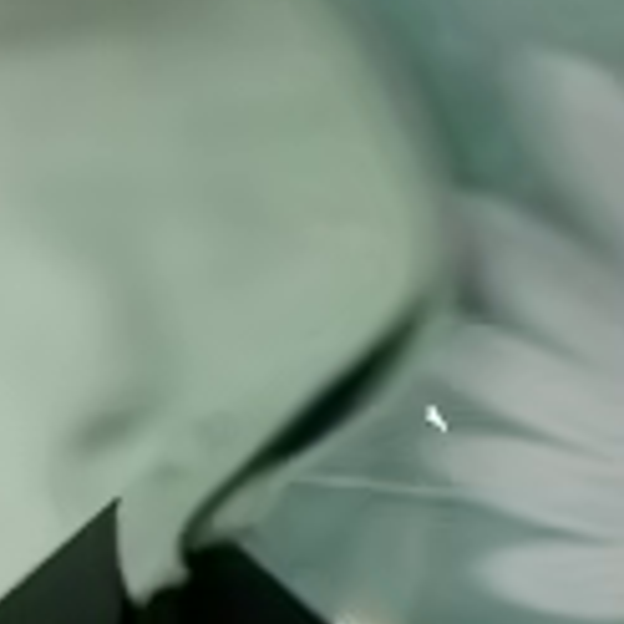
How much distance separates the camera from the point at column 448, row 428? Roughly is fine. Write numbers in words.
Answer: eighteen centimetres
Which is closer to the camera if you compare the point at column 484, row 352 and the point at column 73, row 611?
Answer: the point at column 73, row 611
How far does the camera sit from the point at column 525, row 322? Roughly is fine. Write numbers in words.
Answer: sixteen centimetres
Estimate how far from the lens the point at column 246, row 616 is. Roughly is fine. Write numbers in words.
Answer: fourteen centimetres
What's the distance from my viewpoint to the point at column 383, row 7? Roughly is fine. Write numbers in words.
Answer: fourteen centimetres
Quick one: depth of the point at column 504, row 154? Roughly is fine. Write numbers in words.
Answer: fifteen centimetres
